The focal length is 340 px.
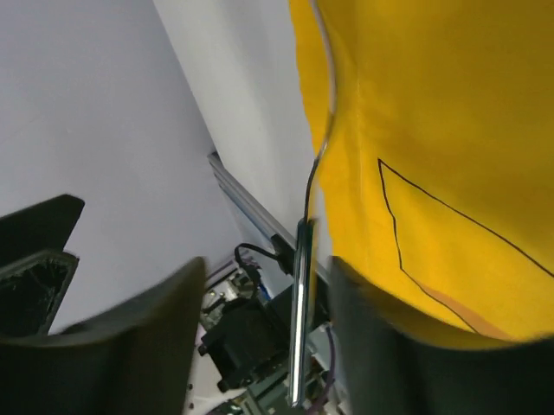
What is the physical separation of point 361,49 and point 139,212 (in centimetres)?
53.3

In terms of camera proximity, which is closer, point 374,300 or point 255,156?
point 374,300

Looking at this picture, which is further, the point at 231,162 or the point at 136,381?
the point at 231,162

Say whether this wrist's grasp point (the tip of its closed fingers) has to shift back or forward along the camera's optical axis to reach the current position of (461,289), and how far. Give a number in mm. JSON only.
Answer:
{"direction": "forward", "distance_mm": 24}

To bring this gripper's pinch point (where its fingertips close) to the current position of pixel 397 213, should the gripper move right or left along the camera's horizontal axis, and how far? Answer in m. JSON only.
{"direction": "right", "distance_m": 0.069}

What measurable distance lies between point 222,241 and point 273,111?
543 mm

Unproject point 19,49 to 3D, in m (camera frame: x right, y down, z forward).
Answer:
(-0.285, -0.178, 0.372)

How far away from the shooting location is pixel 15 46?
36.8 cm

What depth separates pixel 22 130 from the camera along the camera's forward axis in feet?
1.368

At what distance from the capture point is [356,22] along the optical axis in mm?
131

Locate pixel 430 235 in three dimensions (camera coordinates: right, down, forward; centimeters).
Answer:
(7.7, 1.3, 17.0)

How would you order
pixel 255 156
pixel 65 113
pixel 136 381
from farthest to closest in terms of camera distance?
pixel 65 113, pixel 255 156, pixel 136 381

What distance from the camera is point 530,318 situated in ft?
0.467

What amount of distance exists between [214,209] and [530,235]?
1.999ft

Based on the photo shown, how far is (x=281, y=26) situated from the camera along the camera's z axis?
177mm

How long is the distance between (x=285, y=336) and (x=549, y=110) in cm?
35.6

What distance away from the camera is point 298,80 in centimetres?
19.3

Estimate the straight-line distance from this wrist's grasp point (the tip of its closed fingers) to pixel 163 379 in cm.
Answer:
7.4

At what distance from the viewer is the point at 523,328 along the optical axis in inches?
5.90

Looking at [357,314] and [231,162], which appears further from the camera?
[231,162]

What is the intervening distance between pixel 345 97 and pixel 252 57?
9.5 centimetres

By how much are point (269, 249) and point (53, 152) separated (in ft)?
1.137

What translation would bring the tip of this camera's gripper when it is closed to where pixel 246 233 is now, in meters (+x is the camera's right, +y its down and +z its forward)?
(-0.060, 0.027, 0.555)

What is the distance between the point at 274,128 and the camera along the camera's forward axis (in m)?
0.268

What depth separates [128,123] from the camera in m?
0.488

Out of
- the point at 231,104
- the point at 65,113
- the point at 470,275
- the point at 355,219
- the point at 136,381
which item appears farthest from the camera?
the point at 65,113

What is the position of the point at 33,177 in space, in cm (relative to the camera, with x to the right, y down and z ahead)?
(-33.1, -4.5, 45.6)
